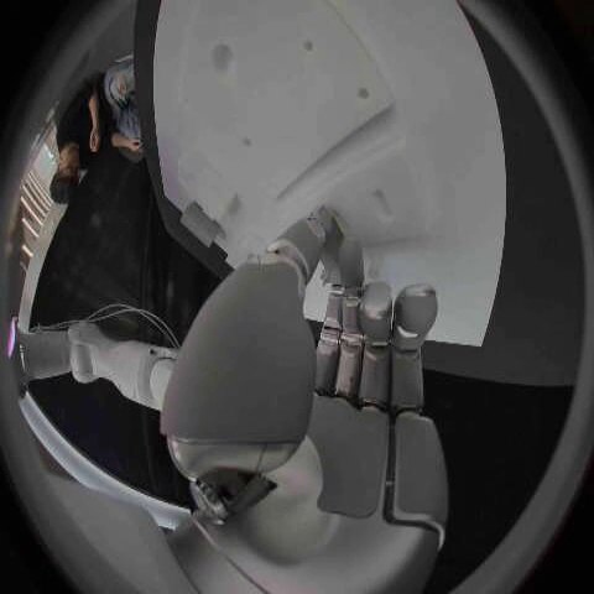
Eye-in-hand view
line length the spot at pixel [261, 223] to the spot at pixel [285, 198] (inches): 2
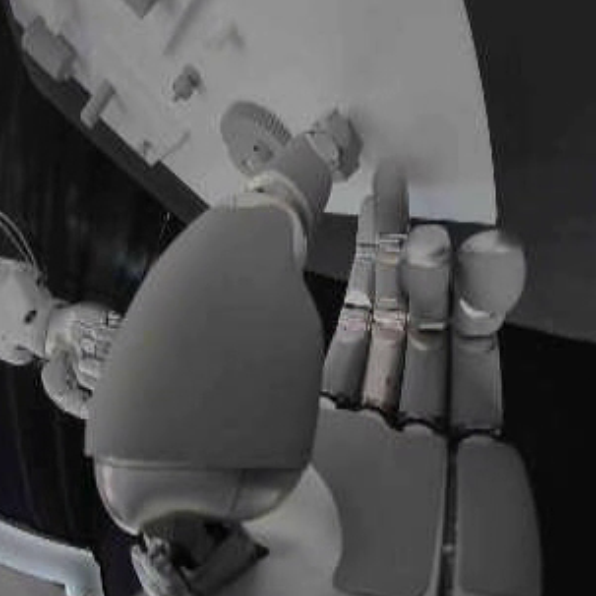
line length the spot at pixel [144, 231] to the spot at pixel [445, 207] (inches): 57
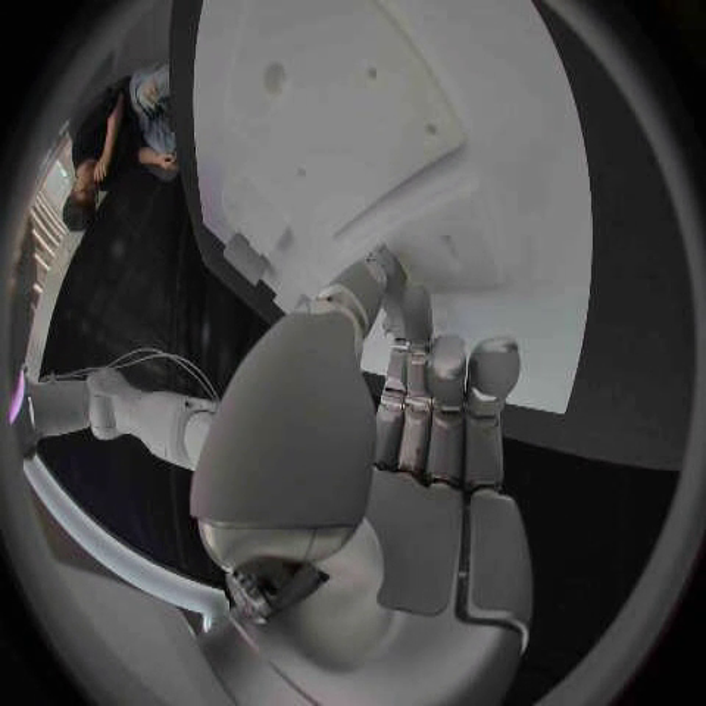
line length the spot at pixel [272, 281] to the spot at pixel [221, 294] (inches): 42
